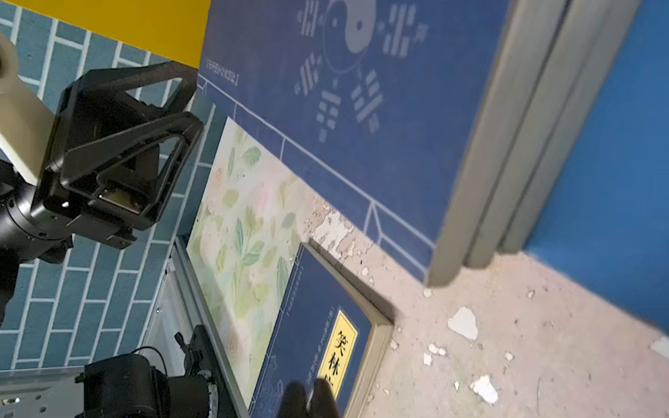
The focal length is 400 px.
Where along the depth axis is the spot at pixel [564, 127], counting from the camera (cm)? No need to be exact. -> Roughly 9 cm.
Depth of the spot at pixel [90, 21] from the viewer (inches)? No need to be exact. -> Roughly 7 in.
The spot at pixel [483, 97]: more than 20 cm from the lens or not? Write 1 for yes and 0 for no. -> 0
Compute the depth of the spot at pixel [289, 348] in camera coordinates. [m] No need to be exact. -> Roughly 0.39 m.
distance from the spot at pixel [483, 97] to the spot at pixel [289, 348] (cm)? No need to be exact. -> Roughly 36 cm.
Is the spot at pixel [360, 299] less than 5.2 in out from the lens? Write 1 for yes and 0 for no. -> 0
